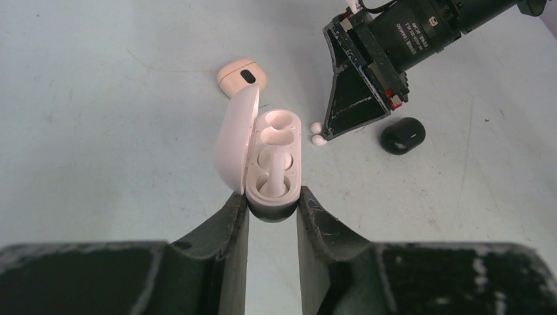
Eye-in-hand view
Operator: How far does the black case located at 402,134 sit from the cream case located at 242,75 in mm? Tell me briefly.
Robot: roughly 202 mm
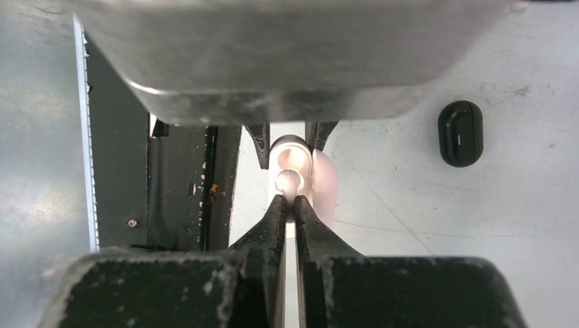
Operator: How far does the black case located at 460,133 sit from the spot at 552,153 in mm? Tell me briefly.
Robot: roughly 120 mm
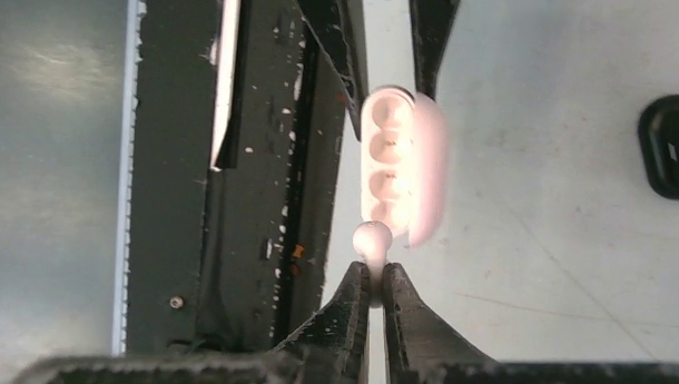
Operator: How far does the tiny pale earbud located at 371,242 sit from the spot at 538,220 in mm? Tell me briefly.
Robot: roughly 212 mm
